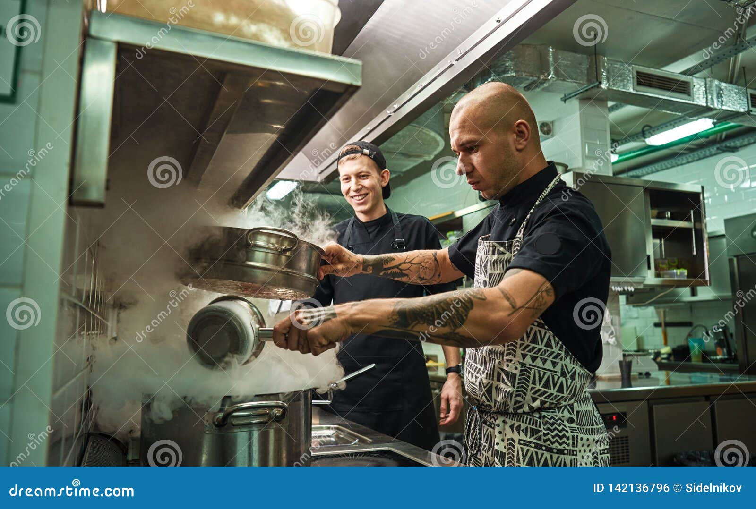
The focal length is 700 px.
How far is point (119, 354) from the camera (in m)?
1.21
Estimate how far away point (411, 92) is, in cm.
169.1
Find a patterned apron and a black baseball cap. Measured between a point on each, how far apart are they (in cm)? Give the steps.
Patterned apron: at (528, 390), depth ≈ 141.3 cm
Black baseball cap: at (371, 155), depth ≈ 223.3 cm
Offset in the image plane ≈ 67.5 cm
Depth offset = 223.3 − 141.3 = 82.0 cm
Distance = √(offset in the image plane² + depth offset²) = √(67.5² + 82.0²) = 106.2 cm
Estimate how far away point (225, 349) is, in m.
1.19
